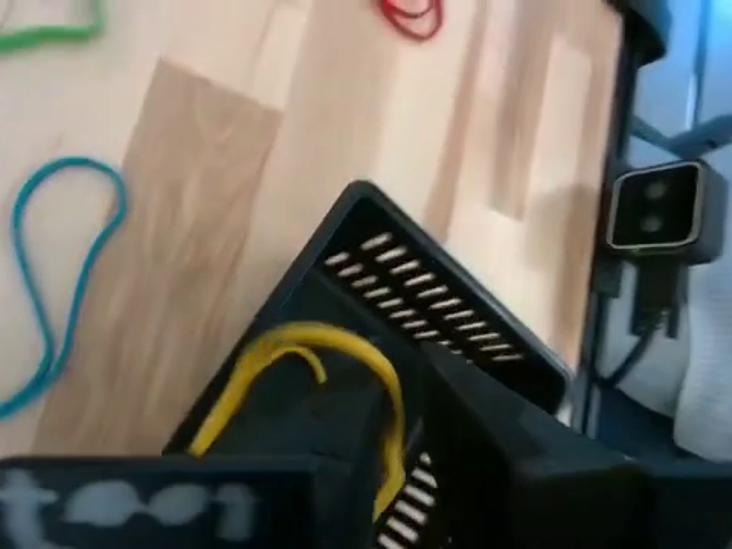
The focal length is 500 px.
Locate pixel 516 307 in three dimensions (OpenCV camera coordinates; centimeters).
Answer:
(7.3, 1.6, 24.1)

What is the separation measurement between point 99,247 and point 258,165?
6.2 cm

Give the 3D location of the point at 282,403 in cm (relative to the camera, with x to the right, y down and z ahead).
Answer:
(-3.0, 4.6, 17.5)

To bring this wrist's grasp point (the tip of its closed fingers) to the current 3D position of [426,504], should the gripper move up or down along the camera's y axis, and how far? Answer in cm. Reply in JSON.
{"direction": "down", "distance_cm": 6.5}

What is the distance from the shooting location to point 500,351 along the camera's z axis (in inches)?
7.11

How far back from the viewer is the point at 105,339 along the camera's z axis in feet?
0.507

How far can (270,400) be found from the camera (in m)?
0.172

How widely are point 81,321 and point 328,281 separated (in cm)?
8.4

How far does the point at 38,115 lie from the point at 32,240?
39 mm

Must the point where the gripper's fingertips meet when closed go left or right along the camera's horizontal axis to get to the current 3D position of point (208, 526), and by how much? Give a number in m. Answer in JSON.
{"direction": "left", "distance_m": 0.020}

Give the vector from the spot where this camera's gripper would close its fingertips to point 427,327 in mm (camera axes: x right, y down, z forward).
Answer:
(15, 0, 79)

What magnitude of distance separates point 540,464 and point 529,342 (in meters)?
0.119

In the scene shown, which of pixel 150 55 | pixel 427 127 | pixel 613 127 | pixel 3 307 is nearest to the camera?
pixel 3 307

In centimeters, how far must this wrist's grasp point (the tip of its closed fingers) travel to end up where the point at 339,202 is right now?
5.2

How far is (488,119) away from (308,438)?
213 millimetres

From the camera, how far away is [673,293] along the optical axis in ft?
0.786

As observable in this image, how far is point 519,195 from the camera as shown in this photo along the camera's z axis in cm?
24.7

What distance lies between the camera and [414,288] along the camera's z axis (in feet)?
0.565

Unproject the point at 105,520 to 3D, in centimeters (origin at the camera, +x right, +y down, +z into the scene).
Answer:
(-1.9, 1.8, 3.5)

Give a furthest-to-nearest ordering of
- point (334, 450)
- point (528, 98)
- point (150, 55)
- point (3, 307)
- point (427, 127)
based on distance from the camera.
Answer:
point (528, 98) → point (427, 127) → point (150, 55) → point (3, 307) → point (334, 450)

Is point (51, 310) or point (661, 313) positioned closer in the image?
point (51, 310)

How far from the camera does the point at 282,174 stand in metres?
0.188

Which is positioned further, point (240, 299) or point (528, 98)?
point (528, 98)

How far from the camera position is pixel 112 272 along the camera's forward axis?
0.515ft

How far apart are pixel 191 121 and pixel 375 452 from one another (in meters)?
0.148

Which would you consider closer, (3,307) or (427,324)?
(3,307)

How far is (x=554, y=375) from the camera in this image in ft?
0.579
